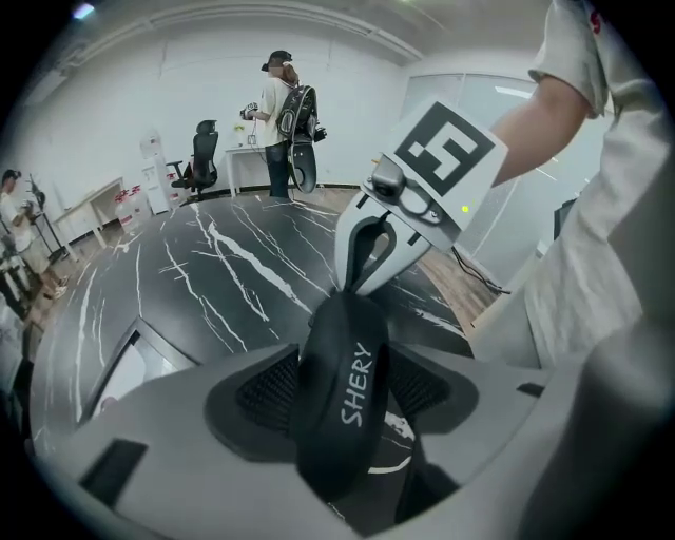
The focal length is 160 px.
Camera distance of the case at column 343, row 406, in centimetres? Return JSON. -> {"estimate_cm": 6.6}
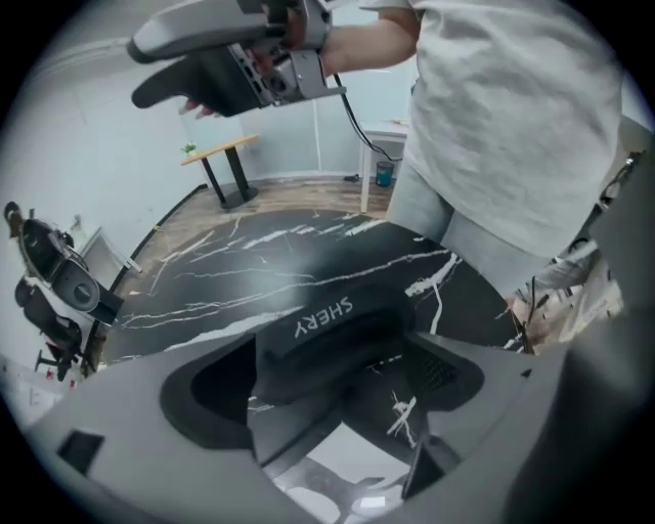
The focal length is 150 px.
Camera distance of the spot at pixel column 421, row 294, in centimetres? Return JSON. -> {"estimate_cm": 17.8}
